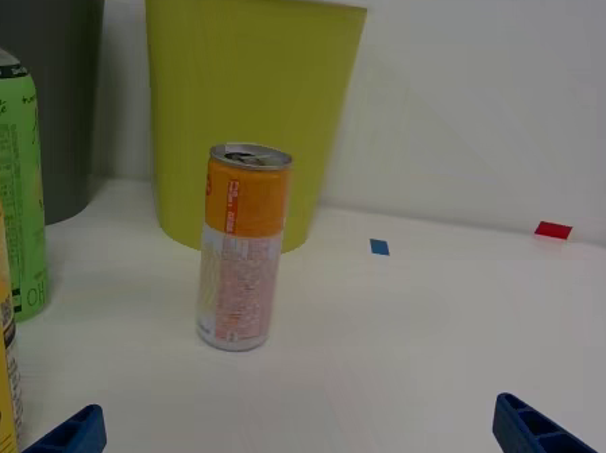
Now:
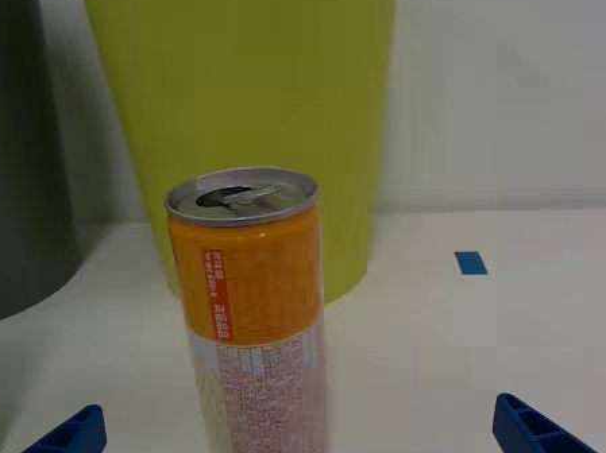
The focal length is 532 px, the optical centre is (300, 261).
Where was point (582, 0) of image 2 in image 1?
[483, 79]
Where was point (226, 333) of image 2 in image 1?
[231, 229]
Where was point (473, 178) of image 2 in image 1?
[393, 191]
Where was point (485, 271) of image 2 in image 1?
[388, 253]
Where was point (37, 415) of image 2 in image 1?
[72, 288]
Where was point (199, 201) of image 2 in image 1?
[226, 155]
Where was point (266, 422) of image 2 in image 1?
[241, 287]
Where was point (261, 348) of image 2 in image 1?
[248, 240]
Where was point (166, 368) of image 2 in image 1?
[161, 275]
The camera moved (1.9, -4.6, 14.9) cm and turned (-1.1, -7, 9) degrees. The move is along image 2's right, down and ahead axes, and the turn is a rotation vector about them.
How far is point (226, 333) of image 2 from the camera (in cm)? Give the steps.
Same point in image 1: (231, 229)
Lens distortion: small
Corrected for the turn = (231, 229) rotated by (1.1, 7, -9) degrees = (291, 225)
Shift in y = 225 - 333 = -108 px
Pixels from centre = 225 - 261 = -36 px
Depth = (focal length × move down - pixels from centre × move ahead) / shift = (532 × (-4.6) - (-36) × 14.9) / (-108) = (-2447.2 - (-536.4)) / (-108) = -1910.8 / (-108) = 17.7 cm
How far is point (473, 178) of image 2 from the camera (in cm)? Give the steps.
Same point in image 1: (393, 191)
Lens distortion: small
Corrected for the turn = (393, 191) rotated by (1.1, 7, -9) degrees = (448, 159)
Shift in x = 448 - 473 = -25 px
Pixels from centre = 448 - 300 = 148 px
Depth = (focal length × move right - pixels from centre × move ahead) / shift = (532 × 1.9 - 148 × 14.9) / (-25) = (1010.8 - 2205.2) / (-25) = -1194.4 / (-25) = 47.8 cm
